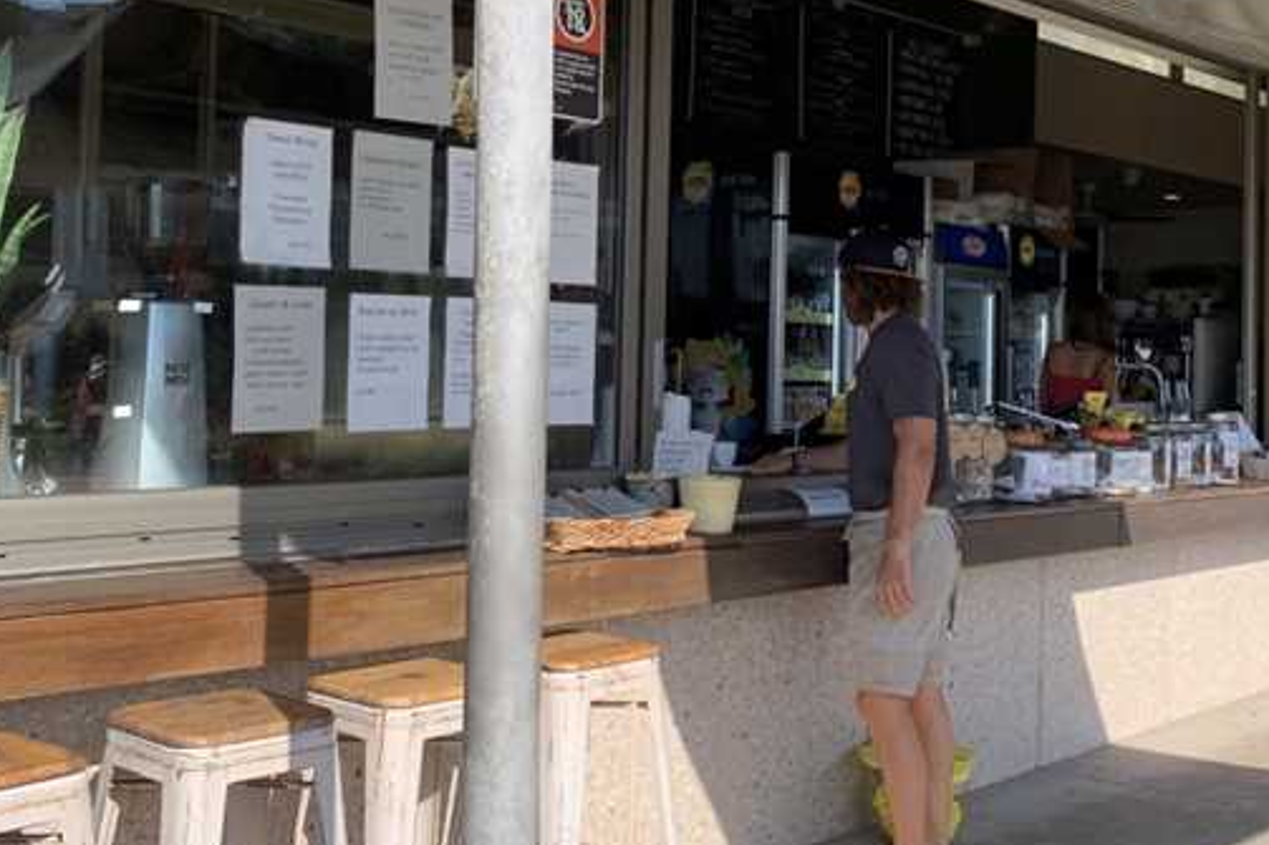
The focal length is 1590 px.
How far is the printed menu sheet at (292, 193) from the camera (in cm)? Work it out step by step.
Endpoints: (286, 121), (283, 268)
Physical size ≈ 33.0 cm
Size in the image = √((286 - 283)² + (268 - 121)²) = 147 px
Depth = focal length × physical size / size in the image = 1590 × 33.0 / 147 = 356.9 cm
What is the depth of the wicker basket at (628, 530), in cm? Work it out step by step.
Endpoints: (545, 538), (692, 526)
Physical size ≈ 33.8 cm
Size in the image = √((692 - 545)² + (538 - 526)²) = 147 px
Depth = focal length × physical size / size in the image = 1590 × 33.8 / 147 = 365.6 cm
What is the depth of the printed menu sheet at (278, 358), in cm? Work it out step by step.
Endpoints: (281, 285), (277, 433)
Physical size ≈ 33.0 cm
Size in the image = √((281 - 277)² + (433 - 285)²) = 148 px
Depth = focal length × physical size / size in the image = 1590 × 33.0 / 148 = 354.5 cm
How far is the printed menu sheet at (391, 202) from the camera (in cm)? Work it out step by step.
Endpoints: (395, 133), (389, 273)
Physical size ≈ 33.1 cm
Size in the image = √((395 - 389)² + (273 - 133)²) = 140 px
Depth = focal length × physical size / size in the image = 1590 × 33.1 / 140 = 375.9 cm
